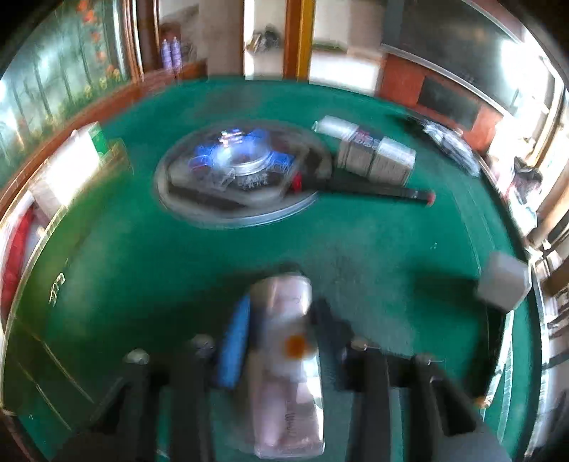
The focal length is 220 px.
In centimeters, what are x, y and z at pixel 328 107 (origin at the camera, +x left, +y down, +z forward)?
(-8.6, -24.6, 32.9)

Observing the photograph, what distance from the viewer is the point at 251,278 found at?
0.456ft

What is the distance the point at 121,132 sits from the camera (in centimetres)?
28.5

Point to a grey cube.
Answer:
[503, 284]

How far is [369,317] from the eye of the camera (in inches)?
4.96

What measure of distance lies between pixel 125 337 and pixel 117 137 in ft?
1.166

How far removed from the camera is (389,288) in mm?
138

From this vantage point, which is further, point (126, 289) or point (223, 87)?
point (223, 87)

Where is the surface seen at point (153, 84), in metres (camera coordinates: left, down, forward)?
(0.793, -1.001, 0.907)

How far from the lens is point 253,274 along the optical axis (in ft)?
0.462

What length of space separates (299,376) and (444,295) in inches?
5.19

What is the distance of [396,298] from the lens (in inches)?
5.25

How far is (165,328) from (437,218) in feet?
0.838

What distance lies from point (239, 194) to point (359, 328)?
0.458 ft

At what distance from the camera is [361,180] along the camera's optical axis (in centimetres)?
20.5

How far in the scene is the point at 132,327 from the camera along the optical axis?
0.112m

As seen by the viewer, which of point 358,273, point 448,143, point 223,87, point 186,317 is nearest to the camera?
point 186,317

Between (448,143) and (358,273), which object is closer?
(358,273)
